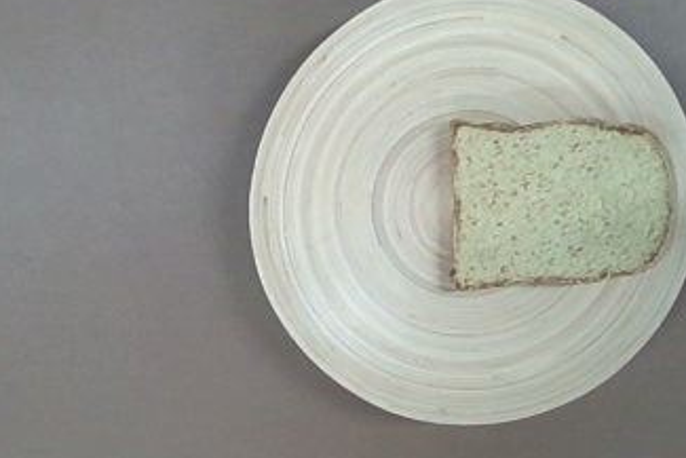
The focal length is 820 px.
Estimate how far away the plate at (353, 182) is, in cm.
55.6
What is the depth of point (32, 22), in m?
0.590
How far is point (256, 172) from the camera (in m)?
0.566
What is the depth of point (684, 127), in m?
0.537
